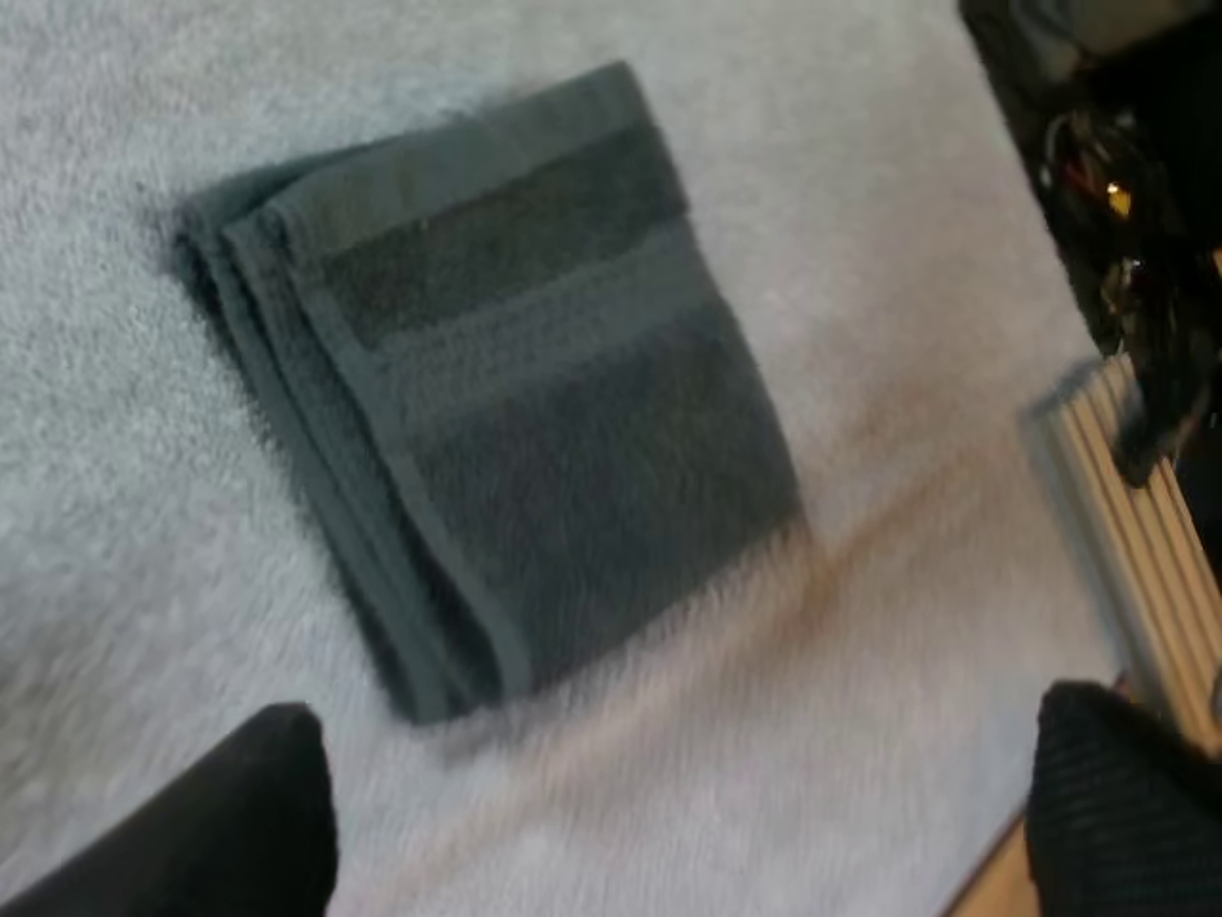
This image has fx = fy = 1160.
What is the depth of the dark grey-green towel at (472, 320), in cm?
31.5
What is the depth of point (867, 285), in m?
0.451
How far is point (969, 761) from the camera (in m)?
0.430
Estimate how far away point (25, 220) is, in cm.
25.5
